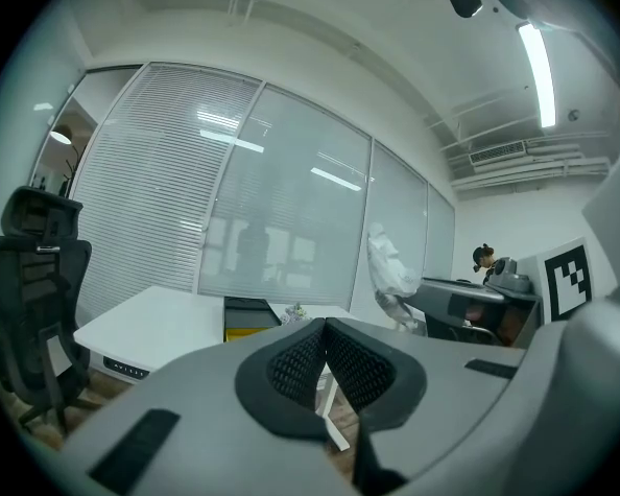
* **less depth (point (x=358, y=291) vs point (x=377, y=265)):** Point (x=377, y=265)
* **depth separation point (x=224, y=214) to point (x=342, y=229):** 31.7 cm
* **point (x=385, y=191) depth (from camera):** 133.9 cm
* **shallower of point (x=224, y=294) and point (x=352, y=222):** Point (x=224, y=294)
